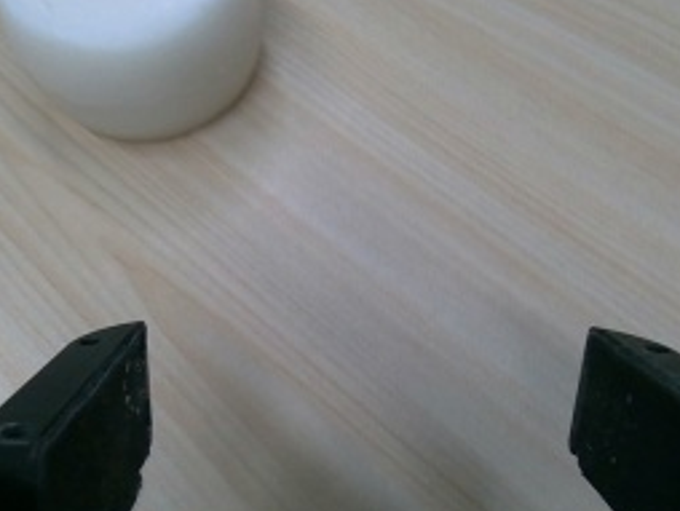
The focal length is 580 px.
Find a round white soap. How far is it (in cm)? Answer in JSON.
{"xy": [140, 57], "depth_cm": 13.5}
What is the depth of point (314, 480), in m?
0.132
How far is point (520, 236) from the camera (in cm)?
15.1
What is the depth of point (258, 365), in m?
0.141
